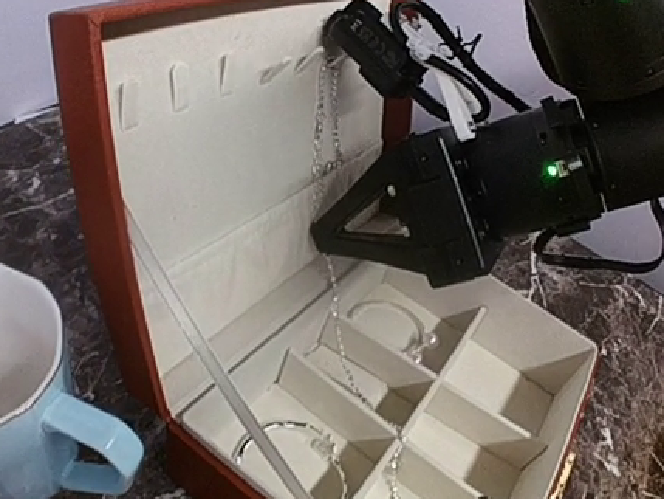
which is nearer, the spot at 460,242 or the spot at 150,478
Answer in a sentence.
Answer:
From the camera's viewpoint, the closer of the spot at 460,242 and the spot at 150,478 is the spot at 460,242.
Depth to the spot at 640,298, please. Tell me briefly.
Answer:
The spot at 640,298 sits 50.9 centimeters from the camera.
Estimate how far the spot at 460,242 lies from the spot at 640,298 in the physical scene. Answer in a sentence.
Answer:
A straight line from the spot at 640,298 to the spot at 460,242 would be 40.8 centimeters long.
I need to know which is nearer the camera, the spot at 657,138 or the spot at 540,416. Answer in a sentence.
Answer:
Of the spot at 657,138 and the spot at 540,416, the camera is closer to the spot at 657,138.
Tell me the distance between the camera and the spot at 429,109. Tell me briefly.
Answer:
The camera depth at the spot at 429,109 is 25.5 centimeters.
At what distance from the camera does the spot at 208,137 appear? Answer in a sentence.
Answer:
From where the picture was taken, the spot at 208,137 is about 21.7 centimeters away.
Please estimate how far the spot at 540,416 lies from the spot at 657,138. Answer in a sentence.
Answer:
distance from the spot at 540,416 to the spot at 657,138 is roughly 23.2 centimeters
